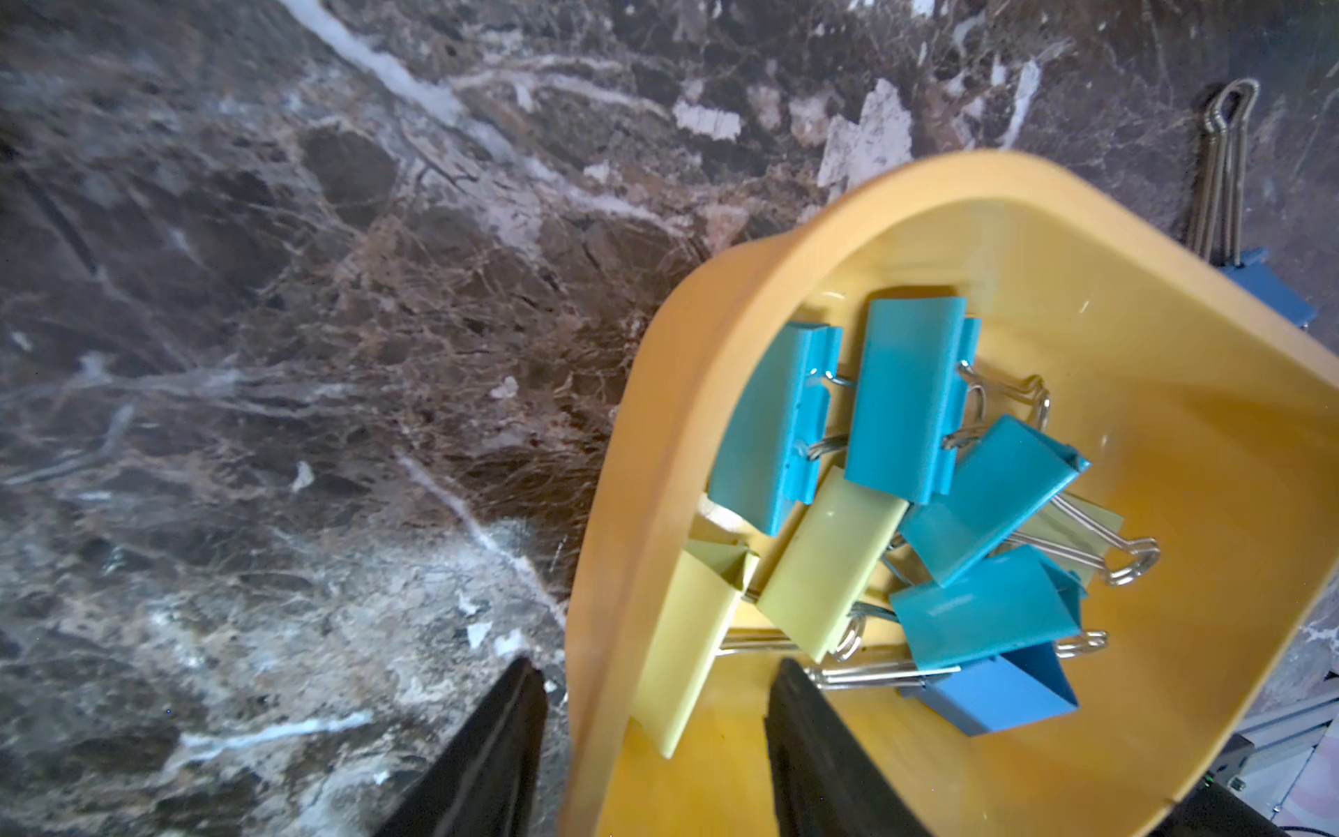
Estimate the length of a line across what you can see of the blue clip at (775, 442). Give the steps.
Real size ≈ 5.1 cm
Edge pixels: (750, 523), (813, 325)
Size in the image = sqrt((813 - 750)^2 + (523 - 325)^2) = 208 px
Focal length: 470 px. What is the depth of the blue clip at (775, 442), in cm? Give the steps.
Distance = focal length * real size / size in the image = 470 * 5.1 / 208 = 11.5 cm
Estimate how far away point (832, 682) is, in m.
0.178
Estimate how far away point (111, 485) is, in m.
0.097
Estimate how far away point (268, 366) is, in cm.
10.0
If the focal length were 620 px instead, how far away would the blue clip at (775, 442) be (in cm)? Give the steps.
Distance = focal length * real size / size in the image = 620 * 5.1 / 208 = 15.2 cm
